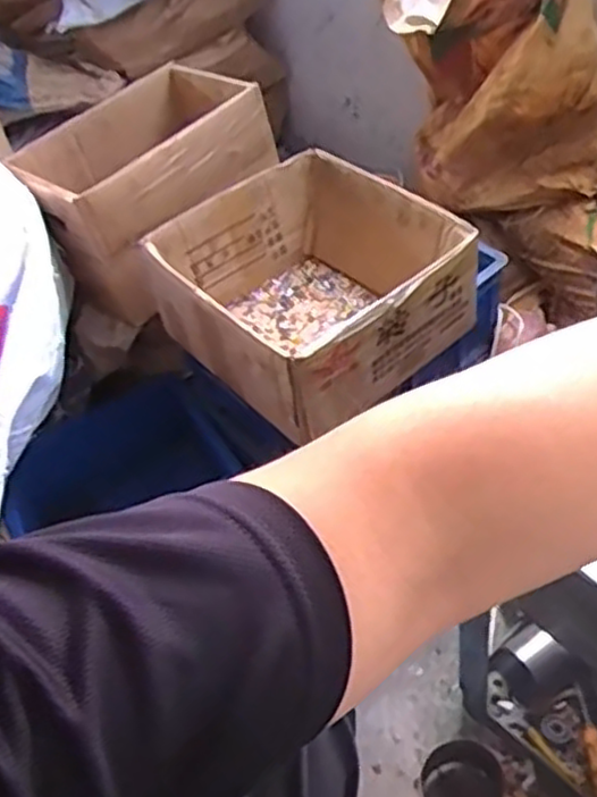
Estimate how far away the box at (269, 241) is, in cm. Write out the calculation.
Endpoints: (194, 357), (449, 211)
Actual size ~ 36.2 cm
Size in pixels = sqrt((449 - 194)**2 + (357 - 211)**2) = 294 px
Focal length ~ 780 px
Distance from the camera = focal length * actual size / size in pixels = 780 * 36.2 / 294 = 96.0 cm
